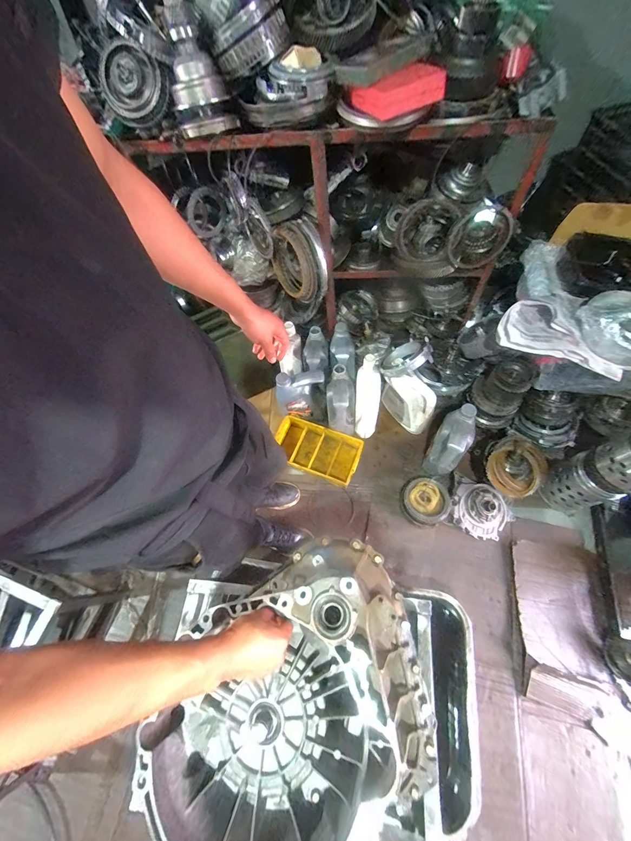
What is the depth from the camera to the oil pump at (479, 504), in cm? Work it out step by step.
Edges: (450, 499), (513, 519)
Actual size across the view ≈ 25.4 cm
Size in pixels = √((513 − 450)² + (519 − 499)²) = 66 px
Focal length ≈ 320 px
Depth = focal length × actual size / size in pixels = 320 × 25.4 / 66 = 123.2 cm
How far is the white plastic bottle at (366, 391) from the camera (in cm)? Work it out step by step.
Edges: (369, 353), (366, 439)
Actual size across the view ≈ 35.1 cm
Size in pixels = √((369 − 366)² + (439 − 353)²) = 86 px
Depth = focal length × actual size / size in pixels = 320 × 35.1 / 86 = 130.6 cm
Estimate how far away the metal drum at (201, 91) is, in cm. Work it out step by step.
Edges: (183, 50), (215, 135)
Actual size across the view ≈ 24.2 cm
Size in pixels = √((215 − 183)² + (135 − 50)²) = 91 px
Depth = focal length × actual size / size in pixels = 320 × 24.2 / 91 = 85.1 cm
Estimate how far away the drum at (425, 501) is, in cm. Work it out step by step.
Edges: (400, 501), (451, 501)
Actual size across the view ≈ 20.0 cm
Size in pixels = 451 − 400 = 51 px
Depth = focal length × actual size / size in pixels = 320 × 20.0 / 51 = 125.5 cm
